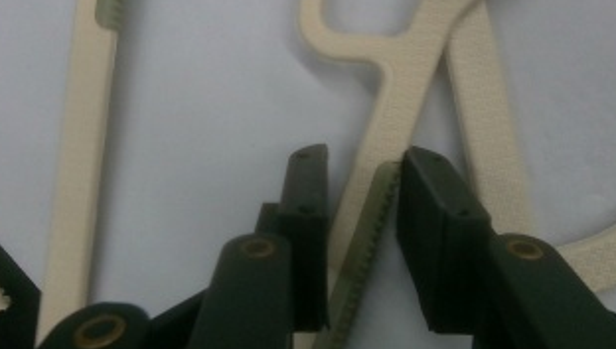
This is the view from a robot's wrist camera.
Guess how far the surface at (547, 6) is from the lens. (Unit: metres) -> 0.107 m.
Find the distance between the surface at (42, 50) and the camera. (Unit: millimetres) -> 122 mm.
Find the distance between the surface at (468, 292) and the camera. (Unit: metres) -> 0.073 m.
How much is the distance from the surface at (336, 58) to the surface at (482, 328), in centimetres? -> 7.2 cm.
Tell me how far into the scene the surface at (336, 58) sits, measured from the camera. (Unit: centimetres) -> 11.1 cm.
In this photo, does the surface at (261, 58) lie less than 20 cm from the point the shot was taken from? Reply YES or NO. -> YES.
